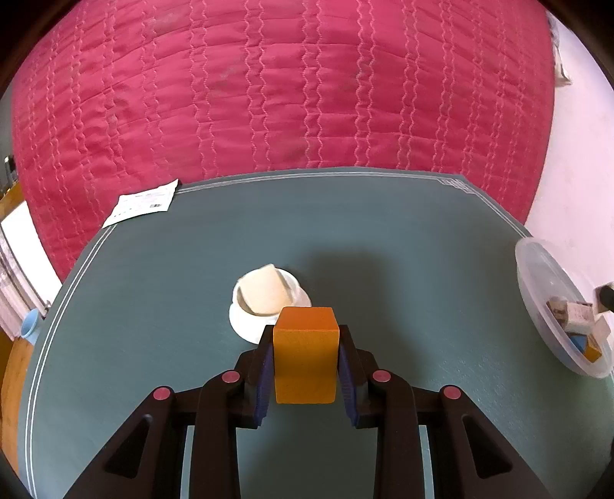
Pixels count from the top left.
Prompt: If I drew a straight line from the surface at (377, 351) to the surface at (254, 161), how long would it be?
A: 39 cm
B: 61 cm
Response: A: 39 cm

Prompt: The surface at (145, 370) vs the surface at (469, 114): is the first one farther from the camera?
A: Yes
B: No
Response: B: No

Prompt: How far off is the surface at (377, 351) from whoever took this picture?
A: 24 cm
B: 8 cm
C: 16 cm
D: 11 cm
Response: C: 16 cm

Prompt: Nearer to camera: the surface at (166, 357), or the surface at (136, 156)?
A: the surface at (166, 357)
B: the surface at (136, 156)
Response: A: the surface at (166, 357)

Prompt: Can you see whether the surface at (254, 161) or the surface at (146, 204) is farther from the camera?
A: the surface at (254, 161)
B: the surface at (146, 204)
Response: A: the surface at (254, 161)

